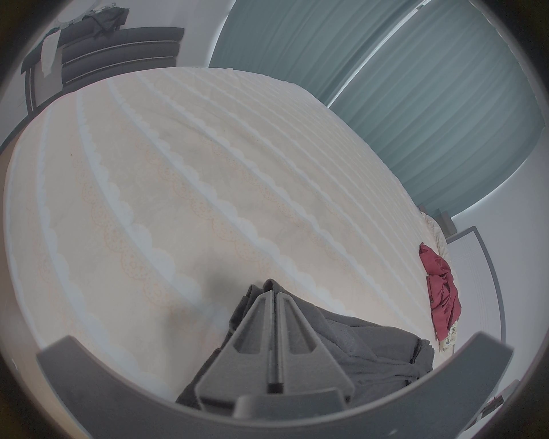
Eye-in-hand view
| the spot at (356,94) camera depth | 92.9 cm |
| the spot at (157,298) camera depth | 8.3 cm |
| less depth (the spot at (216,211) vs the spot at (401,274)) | The spot at (216,211) |
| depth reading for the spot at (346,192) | 30.3 cm |
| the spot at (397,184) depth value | 81.4 cm |
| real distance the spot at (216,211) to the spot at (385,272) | 31.9 cm |
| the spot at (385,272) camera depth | 24.4 cm |
